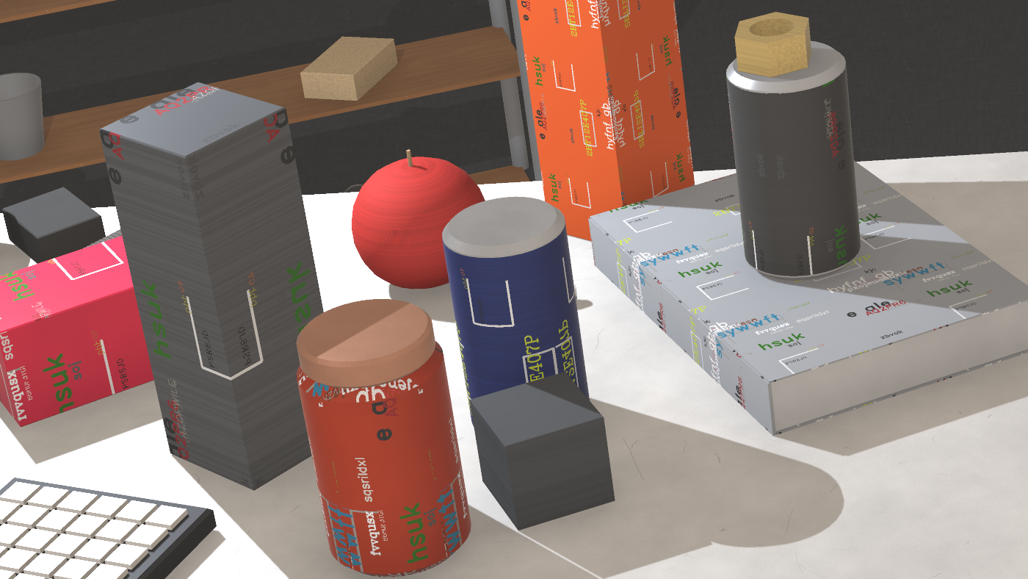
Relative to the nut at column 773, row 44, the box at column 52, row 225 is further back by 1 ft.
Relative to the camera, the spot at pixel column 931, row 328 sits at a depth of 5 ft.
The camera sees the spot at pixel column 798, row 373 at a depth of 5 ft.
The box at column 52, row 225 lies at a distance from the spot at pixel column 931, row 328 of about 2 ft.
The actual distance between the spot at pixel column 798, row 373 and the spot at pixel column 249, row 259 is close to 1 ft.
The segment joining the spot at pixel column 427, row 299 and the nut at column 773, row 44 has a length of 1 ft.
